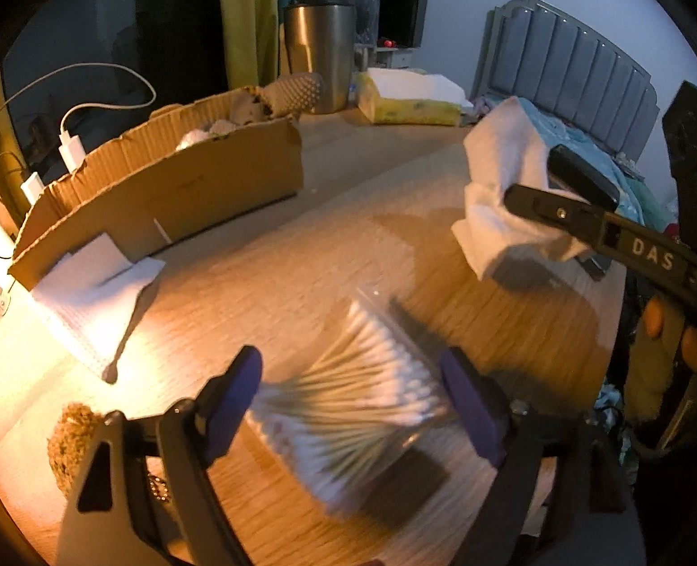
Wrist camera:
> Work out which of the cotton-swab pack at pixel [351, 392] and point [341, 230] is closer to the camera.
The cotton-swab pack at pixel [351, 392].
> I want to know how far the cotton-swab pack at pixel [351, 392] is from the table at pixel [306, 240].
Approximately 10.4 cm.
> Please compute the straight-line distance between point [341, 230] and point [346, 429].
Approximately 12.8 cm.
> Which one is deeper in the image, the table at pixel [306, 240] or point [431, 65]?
Point [431, 65].
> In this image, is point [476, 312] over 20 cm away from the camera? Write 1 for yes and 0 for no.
0
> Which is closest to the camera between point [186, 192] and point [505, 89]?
Point [186, 192].
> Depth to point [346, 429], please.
Approximately 10.8 cm.
